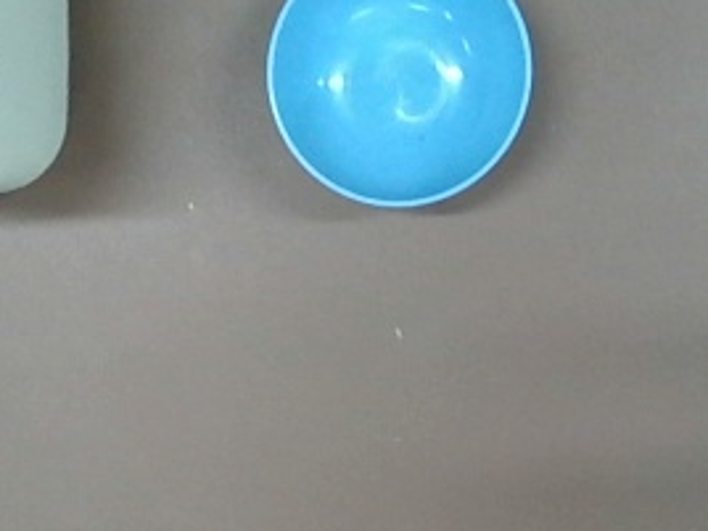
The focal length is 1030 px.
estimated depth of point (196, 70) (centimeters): 59
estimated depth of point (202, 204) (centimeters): 60
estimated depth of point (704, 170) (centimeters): 59
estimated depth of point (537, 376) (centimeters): 59
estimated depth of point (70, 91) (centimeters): 59
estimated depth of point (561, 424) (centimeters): 59
